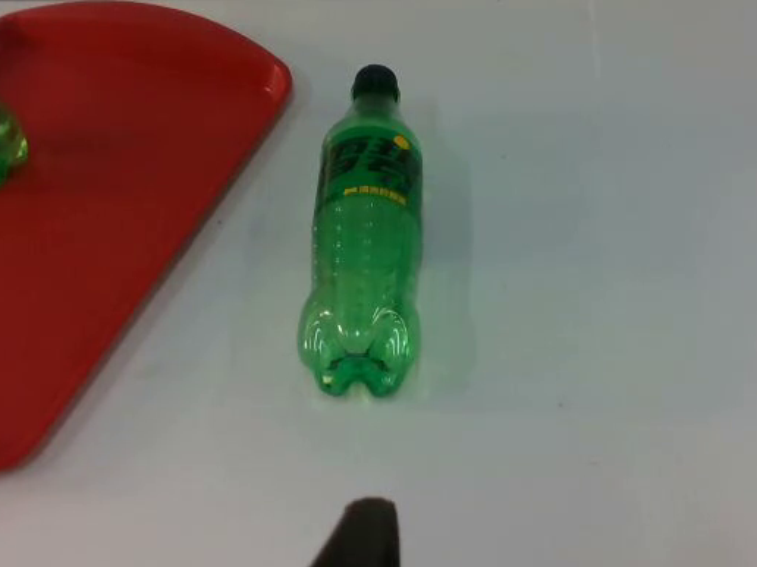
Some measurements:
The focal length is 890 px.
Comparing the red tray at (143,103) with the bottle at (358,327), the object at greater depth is the red tray.
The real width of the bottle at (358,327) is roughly 6.0 centimeters.
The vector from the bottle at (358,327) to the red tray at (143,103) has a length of 30.0 centimeters.
